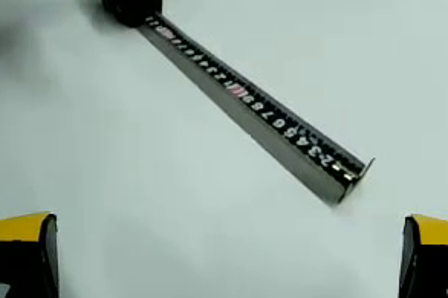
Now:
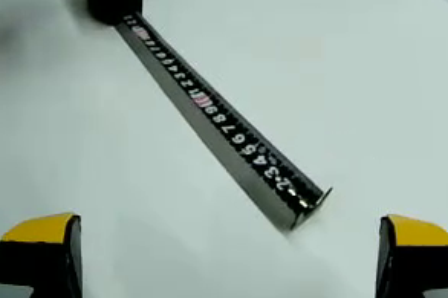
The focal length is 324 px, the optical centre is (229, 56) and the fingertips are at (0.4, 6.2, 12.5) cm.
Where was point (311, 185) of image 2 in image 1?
[353, 159]
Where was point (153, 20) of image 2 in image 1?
[174, 20]
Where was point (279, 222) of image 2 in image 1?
[325, 196]
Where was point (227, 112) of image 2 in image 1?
[263, 100]
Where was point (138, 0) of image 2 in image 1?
[157, 1]
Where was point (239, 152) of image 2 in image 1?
[282, 135]
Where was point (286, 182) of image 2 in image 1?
[330, 159]
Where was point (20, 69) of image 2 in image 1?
[40, 73]
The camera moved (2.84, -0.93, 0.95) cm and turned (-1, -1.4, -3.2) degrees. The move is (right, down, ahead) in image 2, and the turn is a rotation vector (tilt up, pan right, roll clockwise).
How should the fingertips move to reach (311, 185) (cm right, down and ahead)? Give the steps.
Same point in image 1: (353, 159)
Lens distortion: too large to triangulate
Estimated depth ≈ 16.7 cm
Right of the camera ≈ 4.5 cm
Down from the camera ≈ 7.2 cm
From the fingertips = (right, down, depth) − fingertips = (4.5, 7.2, 16.7) − (0.4, 6.2, 12.5) = (4.1, 1.0, 4.2) cm
Between the fingers? no
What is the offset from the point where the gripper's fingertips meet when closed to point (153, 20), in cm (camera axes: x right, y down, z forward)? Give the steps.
Same point in image 1: (174, 20)
Lens distortion: small
With the camera's turn undone = (174, 20) rotated by (1, 1.4, 3.2) degrees = (184, 12)
Shift in x = 184 − 153 = 31 px
Pixels from centre = 184 − 229 = -45 px
Depth = (focal length × move right − pixels from centre × move ahead) ÷ shift = (324 × 2.84 − (-45) × 0.95) ÷ 31 = (920.16 − (-42.75)) ÷ 31 = 962.91 ÷ 31 = 31.1 cm
Right of the camera ≈ -7.5 cm
Down from the camera ≈ -3.6 cm
From the fingertips = (right, down, depth) − fingertips = (-7.5, -3.6, 31.1) − (0.4, 6.2, 12.5) = (-7.9, -9.8, 18.6) cm
Between the fingers? no
